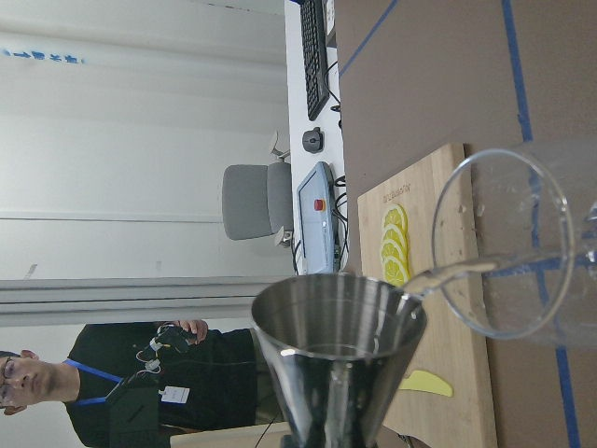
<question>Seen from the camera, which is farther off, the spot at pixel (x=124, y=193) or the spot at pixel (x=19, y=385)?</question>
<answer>The spot at pixel (x=124, y=193)</answer>
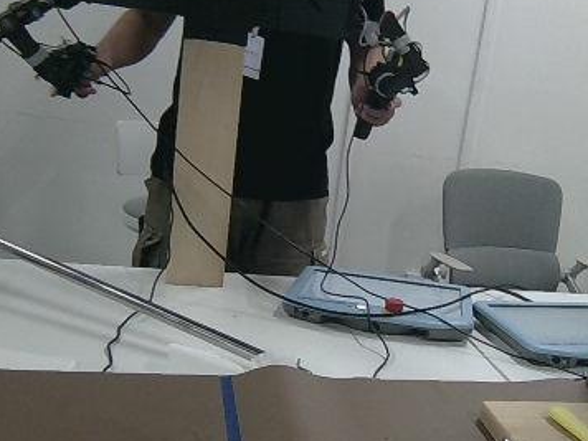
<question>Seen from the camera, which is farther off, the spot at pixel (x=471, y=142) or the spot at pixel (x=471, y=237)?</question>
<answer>The spot at pixel (x=471, y=142)</answer>
